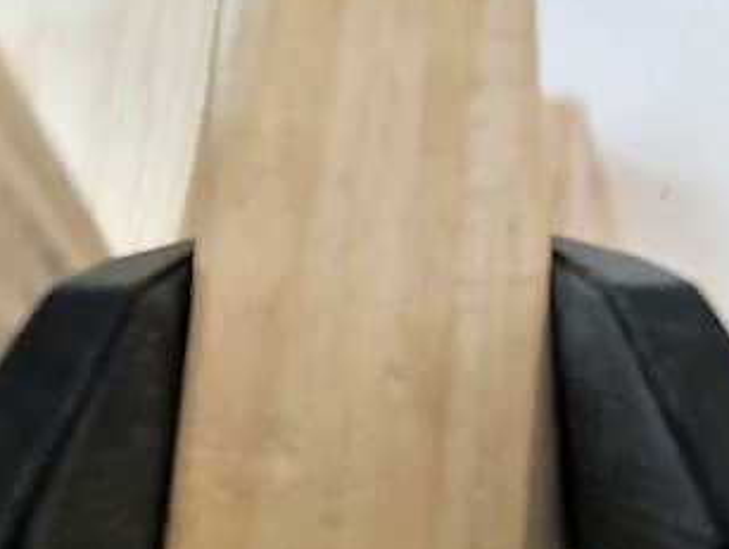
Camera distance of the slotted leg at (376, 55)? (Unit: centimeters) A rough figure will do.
Somewhere near 9 centimeters.

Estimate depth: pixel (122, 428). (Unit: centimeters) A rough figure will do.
7 centimeters or so.

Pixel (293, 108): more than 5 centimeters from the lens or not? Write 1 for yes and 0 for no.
1

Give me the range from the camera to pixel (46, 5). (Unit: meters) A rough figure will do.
Somewhere near 0.20 meters.

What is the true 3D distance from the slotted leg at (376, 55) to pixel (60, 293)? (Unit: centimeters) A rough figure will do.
That's roughly 5 centimeters.

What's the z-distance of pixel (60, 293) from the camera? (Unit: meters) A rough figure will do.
Maybe 0.08 meters.

